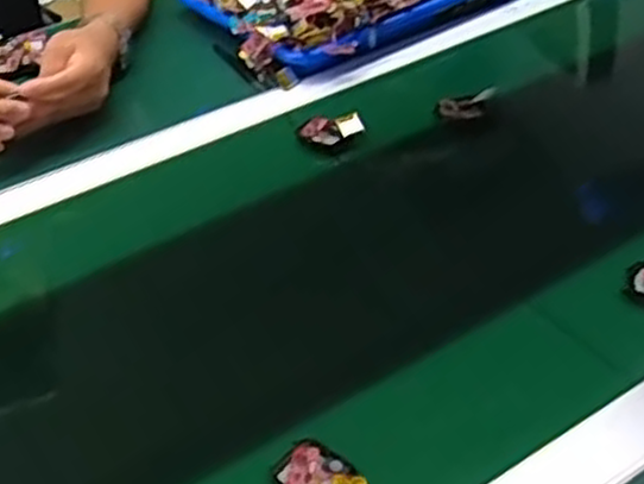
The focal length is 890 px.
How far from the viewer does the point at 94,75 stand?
0.78 m

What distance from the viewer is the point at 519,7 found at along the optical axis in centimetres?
98.6

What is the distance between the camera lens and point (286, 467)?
51.5 centimetres

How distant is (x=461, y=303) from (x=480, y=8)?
534mm

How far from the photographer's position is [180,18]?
97.6cm

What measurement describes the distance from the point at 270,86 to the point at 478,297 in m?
0.65

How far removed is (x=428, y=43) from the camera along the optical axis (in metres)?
0.94

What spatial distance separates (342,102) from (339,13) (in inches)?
3.68

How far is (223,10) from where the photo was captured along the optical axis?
91.4 cm

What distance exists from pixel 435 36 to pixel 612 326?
1.457 ft

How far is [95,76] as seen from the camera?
2.564 ft

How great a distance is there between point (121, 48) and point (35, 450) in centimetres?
61.0

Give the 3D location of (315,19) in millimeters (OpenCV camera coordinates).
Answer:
(-6, -219, 868)

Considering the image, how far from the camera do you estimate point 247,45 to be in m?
0.87

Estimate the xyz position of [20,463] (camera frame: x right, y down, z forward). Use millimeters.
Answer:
(-403, 295, 1187)

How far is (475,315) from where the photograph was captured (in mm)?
1384

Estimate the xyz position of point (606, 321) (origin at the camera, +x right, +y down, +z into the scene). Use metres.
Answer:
(0.188, 0.052, 0.615)
